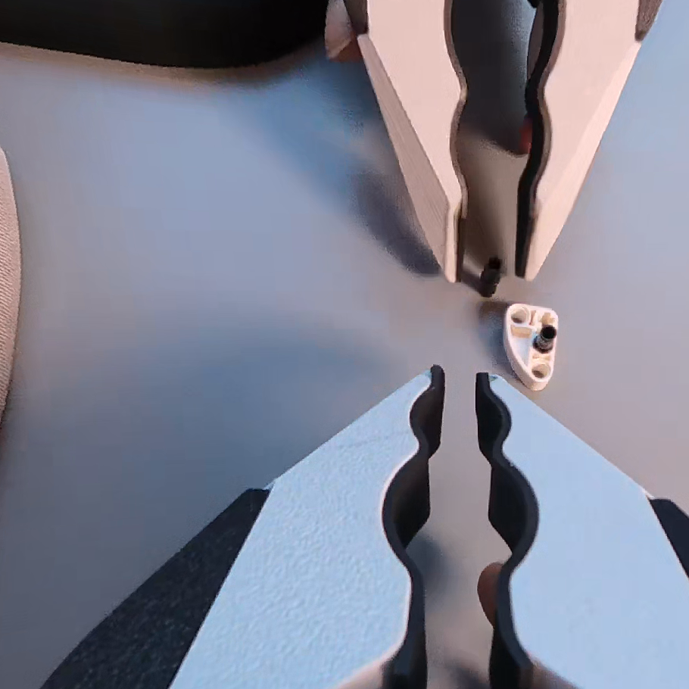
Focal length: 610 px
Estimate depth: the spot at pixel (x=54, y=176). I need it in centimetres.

Its depth is about 22.3 centimeters.

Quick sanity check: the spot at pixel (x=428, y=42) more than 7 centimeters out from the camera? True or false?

true

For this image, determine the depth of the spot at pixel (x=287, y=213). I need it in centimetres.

Maybe 20.9 centimeters.

